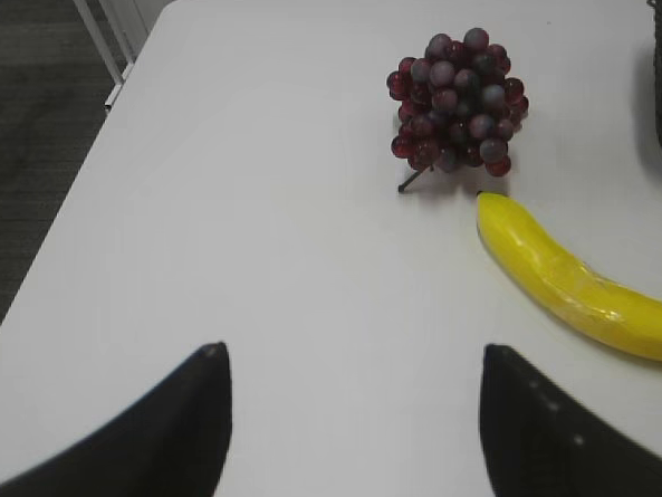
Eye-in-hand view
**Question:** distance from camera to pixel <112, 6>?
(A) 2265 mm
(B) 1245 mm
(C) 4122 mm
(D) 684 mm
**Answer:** (D)

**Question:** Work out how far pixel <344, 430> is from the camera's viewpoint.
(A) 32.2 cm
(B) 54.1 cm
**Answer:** (A)

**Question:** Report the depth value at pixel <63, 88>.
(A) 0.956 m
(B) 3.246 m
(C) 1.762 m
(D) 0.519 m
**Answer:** (C)

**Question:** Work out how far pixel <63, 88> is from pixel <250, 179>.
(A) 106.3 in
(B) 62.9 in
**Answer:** (B)

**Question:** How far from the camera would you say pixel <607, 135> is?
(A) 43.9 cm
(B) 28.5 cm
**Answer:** (A)

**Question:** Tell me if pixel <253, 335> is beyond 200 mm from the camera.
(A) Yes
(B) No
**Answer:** (A)

